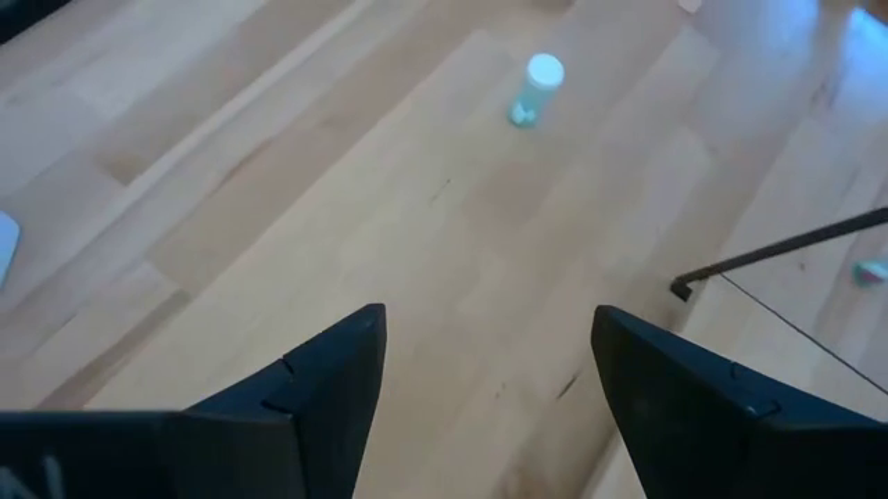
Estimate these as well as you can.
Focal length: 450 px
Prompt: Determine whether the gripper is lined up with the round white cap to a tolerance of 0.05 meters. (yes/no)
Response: no

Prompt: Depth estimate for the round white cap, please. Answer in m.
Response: 0.322 meters

